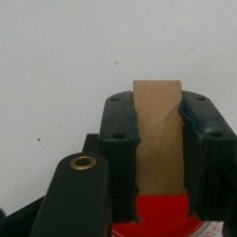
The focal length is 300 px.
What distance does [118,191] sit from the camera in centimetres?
8.4

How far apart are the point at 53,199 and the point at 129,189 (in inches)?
1.00

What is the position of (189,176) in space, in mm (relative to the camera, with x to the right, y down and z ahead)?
(23, 19, 94)

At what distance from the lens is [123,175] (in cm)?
8.3

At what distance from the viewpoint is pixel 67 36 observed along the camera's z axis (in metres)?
0.236

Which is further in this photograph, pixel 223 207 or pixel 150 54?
pixel 150 54

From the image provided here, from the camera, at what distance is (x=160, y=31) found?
0.223 m

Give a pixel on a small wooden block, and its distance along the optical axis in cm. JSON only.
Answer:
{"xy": [158, 137], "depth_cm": 10.1}

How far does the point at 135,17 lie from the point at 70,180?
0.612 feet

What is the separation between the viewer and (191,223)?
0.156 m

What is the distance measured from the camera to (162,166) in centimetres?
10.0

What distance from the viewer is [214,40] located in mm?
212

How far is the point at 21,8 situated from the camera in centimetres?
25.5

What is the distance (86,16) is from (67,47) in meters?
0.031

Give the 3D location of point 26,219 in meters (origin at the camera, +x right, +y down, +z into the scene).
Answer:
(-0.022, 0.024, 0.072)

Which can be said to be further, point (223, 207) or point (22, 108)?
point (22, 108)

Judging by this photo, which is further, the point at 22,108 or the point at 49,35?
the point at 49,35

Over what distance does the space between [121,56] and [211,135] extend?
14.9 cm
